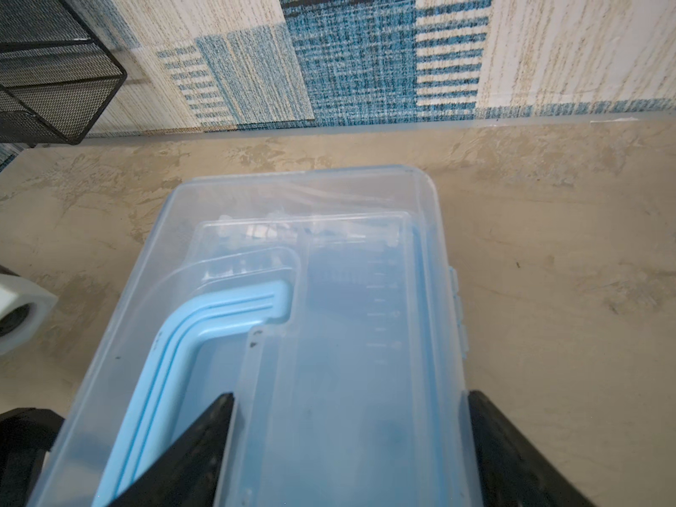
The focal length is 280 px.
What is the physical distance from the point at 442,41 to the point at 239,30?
9.12 inches

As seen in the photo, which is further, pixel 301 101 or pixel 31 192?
pixel 31 192

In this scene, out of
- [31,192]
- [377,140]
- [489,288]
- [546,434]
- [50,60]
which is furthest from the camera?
[31,192]

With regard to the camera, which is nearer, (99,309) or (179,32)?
(99,309)

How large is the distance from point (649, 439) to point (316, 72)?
42.0cm

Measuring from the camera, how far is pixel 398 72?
0.327 m

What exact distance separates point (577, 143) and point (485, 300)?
18.6 centimetres

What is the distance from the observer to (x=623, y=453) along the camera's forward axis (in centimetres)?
15.9

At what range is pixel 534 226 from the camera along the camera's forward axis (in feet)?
0.782

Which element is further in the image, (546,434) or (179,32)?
(179,32)

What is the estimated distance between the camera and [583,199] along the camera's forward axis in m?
0.239

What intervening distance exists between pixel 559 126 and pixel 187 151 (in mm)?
468

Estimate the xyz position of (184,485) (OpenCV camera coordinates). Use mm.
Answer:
(-35, 50, 69)

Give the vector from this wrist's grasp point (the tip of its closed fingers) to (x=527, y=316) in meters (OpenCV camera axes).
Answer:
(0.138, -0.006, 0.111)

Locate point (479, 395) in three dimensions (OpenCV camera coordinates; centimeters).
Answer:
(4.5, 4.2, 8.9)

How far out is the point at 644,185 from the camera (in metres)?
0.232

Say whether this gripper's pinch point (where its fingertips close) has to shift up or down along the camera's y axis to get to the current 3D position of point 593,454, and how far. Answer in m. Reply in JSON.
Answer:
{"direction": "down", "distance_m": 0.061}

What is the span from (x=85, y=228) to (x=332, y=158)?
13.42 inches

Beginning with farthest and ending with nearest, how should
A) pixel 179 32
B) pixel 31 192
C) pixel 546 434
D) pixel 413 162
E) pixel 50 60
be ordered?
1. pixel 31 192
2. pixel 50 60
3. pixel 179 32
4. pixel 413 162
5. pixel 546 434

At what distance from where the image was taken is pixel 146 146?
18.12 inches

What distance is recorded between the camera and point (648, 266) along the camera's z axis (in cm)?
20.2

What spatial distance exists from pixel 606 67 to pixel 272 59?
0.360m

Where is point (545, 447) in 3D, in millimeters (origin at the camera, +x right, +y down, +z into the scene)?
(126, 110, 169)

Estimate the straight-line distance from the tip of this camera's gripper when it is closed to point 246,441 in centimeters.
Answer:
6.9

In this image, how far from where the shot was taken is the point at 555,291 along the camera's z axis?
0.209 metres

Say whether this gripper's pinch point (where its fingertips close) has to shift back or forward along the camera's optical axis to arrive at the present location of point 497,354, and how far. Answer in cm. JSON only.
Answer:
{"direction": "forward", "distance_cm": 10.4}

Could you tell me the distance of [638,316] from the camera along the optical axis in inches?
7.42
